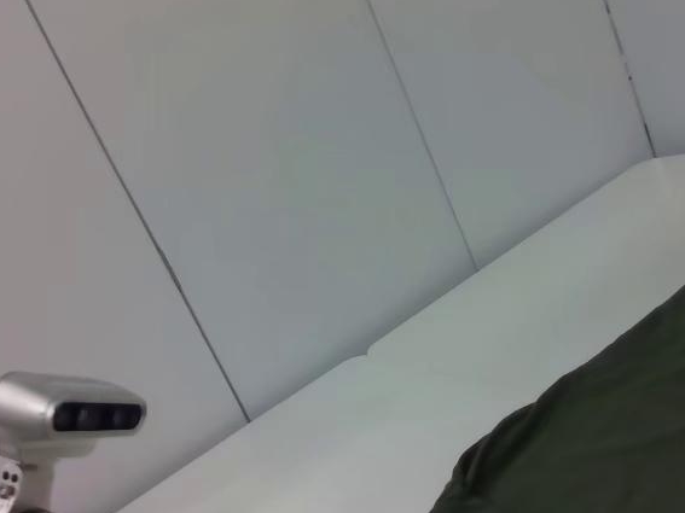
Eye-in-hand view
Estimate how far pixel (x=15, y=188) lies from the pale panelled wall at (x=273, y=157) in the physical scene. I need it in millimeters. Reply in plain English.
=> The Euclidean distance from the pale panelled wall at (x=273, y=157) to pixel (x=15, y=188) measures 287 mm.
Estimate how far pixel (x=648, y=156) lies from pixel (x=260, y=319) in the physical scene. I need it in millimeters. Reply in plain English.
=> The Euclidean distance from pixel (x=260, y=319) to pixel (x=648, y=156) measures 697 mm.
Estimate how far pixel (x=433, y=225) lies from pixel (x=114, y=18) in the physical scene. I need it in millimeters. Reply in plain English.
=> The Euclidean distance from pixel (x=114, y=18) to pixel (x=433, y=225) measures 475 mm.
